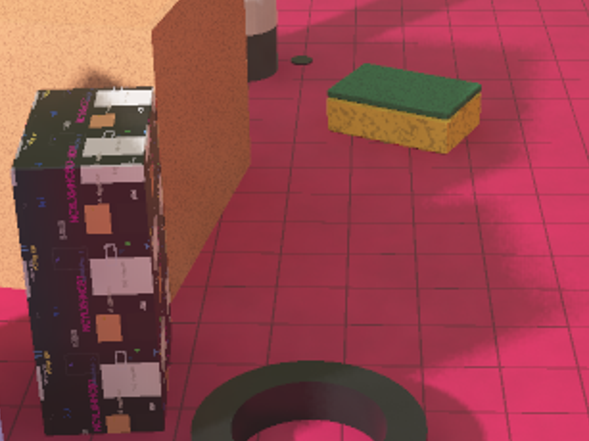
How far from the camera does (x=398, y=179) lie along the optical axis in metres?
0.96

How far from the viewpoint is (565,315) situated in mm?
796

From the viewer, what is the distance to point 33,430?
70.6 cm

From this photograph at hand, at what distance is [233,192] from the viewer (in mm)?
945

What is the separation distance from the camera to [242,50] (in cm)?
93.9

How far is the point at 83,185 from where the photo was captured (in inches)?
25.03

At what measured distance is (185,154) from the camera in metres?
0.82
